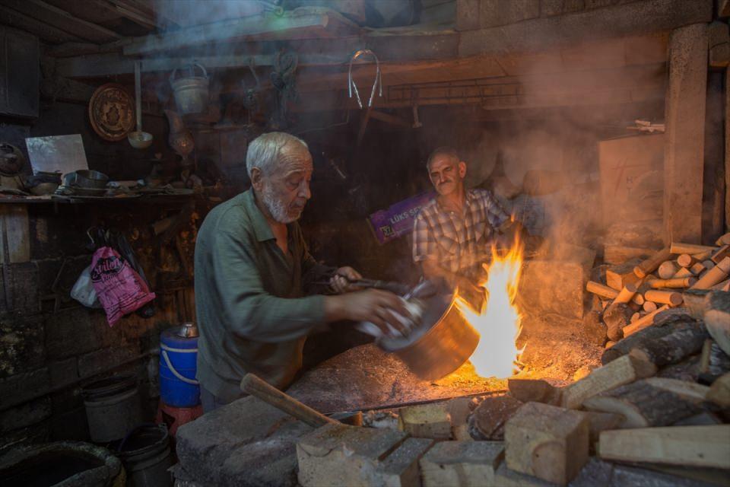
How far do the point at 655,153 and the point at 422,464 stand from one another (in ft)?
14.5

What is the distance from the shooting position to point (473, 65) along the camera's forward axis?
4.86 m

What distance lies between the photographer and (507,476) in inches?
67.6

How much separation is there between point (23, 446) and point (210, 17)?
503cm

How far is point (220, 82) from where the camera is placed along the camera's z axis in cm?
577

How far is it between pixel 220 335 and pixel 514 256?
302 centimetres

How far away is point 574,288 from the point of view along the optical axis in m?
4.57

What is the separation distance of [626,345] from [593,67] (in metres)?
3.21

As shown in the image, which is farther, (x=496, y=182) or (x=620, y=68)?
(x=496, y=182)

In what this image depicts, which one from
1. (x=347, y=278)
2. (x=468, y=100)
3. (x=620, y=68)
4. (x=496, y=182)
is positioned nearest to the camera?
(x=347, y=278)

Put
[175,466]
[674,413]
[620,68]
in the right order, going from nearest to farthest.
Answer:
[674,413], [175,466], [620,68]

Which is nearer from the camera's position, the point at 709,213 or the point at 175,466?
the point at 175,466

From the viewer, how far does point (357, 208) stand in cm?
800

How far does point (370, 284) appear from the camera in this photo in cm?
298

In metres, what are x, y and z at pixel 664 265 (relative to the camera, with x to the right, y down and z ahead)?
(2.50, 0.19, 3.99)

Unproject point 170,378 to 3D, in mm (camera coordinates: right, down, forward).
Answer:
(-2289, 1590, 5613)

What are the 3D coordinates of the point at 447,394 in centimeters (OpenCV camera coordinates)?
(55, 100, 315)

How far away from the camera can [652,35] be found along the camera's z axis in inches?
158

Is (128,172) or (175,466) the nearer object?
(175,466)

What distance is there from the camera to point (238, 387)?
3023mm

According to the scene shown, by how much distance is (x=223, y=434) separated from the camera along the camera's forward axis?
244 cm

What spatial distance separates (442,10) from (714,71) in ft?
10.4

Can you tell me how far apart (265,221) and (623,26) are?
11.4 feet
